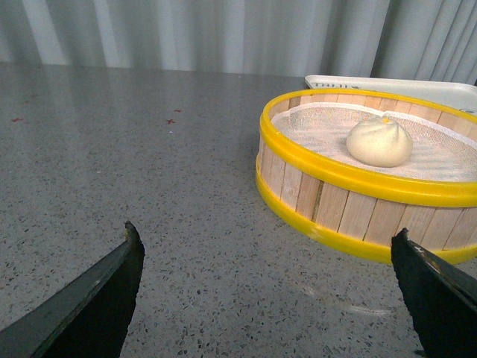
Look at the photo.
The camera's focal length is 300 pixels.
Question: Estimate the camera's range to the white bun near column 378, row 142.
Answer: Measured from the camera, the white bun near column 378, row 142 is 10.6 in away.

Question: How much space is there between your fingertips and the steamer basket near column 350, row 208?
Answer: Distance from the fingertips to the steamer basket near column 350, row 208: 4.7 in.

Question: Looking at the image, is the white bun near column 378, row 142 situated on the gripper's left or right?
Answer: In this image, the white bun near column 378, row 142 sits on the gripper's right.

